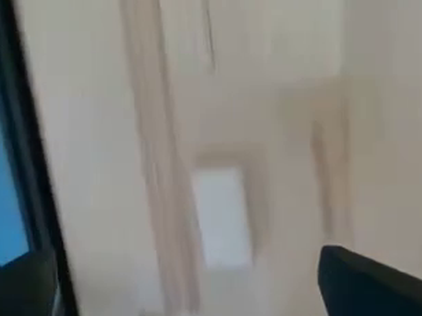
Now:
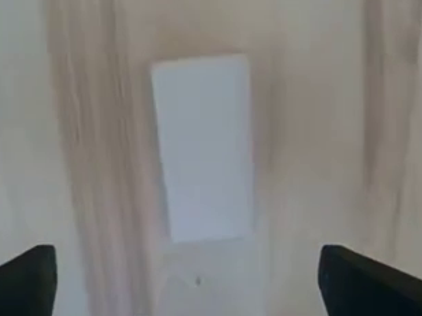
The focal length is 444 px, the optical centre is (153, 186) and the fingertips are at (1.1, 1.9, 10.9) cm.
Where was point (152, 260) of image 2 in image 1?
[200, 280]
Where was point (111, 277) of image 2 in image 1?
[176, 290]
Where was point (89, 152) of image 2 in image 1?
[163, 215]
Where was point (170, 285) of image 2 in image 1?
[210, 296]
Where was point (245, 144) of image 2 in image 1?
[247, 211]
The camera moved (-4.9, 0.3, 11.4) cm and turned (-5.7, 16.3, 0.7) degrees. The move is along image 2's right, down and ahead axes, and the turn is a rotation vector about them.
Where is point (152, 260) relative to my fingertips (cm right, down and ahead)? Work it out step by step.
Match in image 1: (200, 280)
Lens distortion: small
Without the rotation = (200, 280) rotated by (5.7, -16.3, -0.7) degrees = (74, 235)
Shift in x = 74 - 152 = -78 px
Pixels from centre = 74 - 153 = -79 px
Depth = (focal length × move right - pixels from centre × move ahead) / shift = (444 × (-4.9) - (-79) × 11.4) / (-78) = (-2175.6 - (-900.6)) / (-78) = -1275 / (-78) = 16.3 cm
Right of the camera = (x - centre x) × depth / focal length = (152 - 153) × 16.3 / 444 = 0.0 cm
Down from the camera = (y - centre y) × depth / focal length = (260 - 186) × 16.3 / 444 = 2.7 cm
Offset = (right, down, depth) - fingertips = (0.0, 2.7, 16.3) - (1.1, 1.9, 10.9) = (-1.1, 0.8, 5.4) cm
Would the fingertips close on that exact spot? no
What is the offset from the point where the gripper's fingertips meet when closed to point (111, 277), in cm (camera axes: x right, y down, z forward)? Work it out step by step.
Match in image 1: (176, 290)
Lens distortion: small
Without the rotation = (176, 290) rotated by (5.7, -16.3, -0.7) degrees = (49, 247)
Shift in x = 49 - 111 = -62 px
Pixels from centre = 49 - 153 = -104 px
Depth = (focal length × move right - pixels from centre × move ahead) / shift = (444 × (-4.9) - (-104) × 11.4) / (-62) = (-2175.6 - (-1185.6)) / (-62) = -990 / (-62) = 16.0 cm
Right of the camera = (x - centre x) × depth / focal length = (111 - 153) × 16.0 / 444 = -1.5 cm
Down from the camera = (y - centre y) × depth / focal length = (277 - 186) × 16.0 / 444 = 3.3 cm
Offset = (right, down, depth) - fingertips = (-1.5, 3.3, 16.0) - (1.1, 1.9, 10.9) = (-2.6, 1.4, 5.1) cm
Would the fingertips close on that exact spot? no
